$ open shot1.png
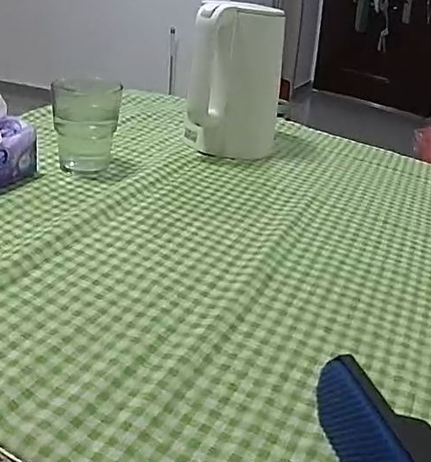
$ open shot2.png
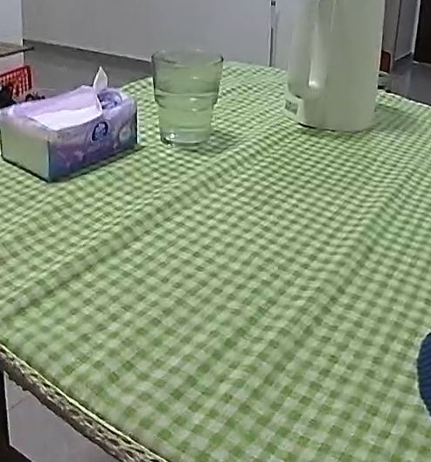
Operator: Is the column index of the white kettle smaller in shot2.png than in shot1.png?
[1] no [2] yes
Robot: 1
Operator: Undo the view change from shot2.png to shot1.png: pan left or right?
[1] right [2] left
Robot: 2
